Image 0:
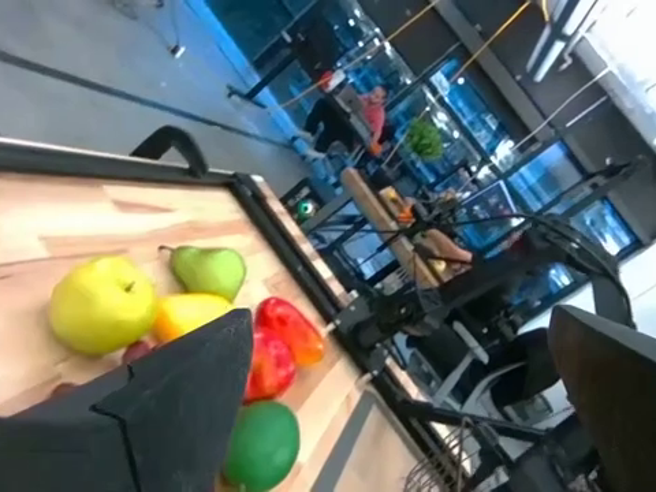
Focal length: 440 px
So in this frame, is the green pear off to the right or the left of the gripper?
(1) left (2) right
(1) left
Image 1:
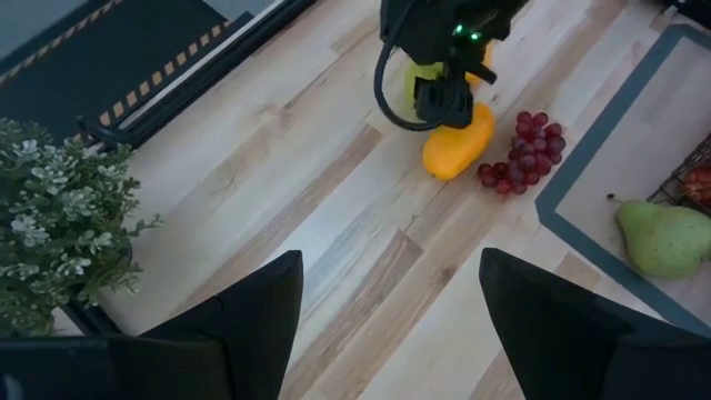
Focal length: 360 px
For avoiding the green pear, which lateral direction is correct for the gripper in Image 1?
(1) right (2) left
(2) left
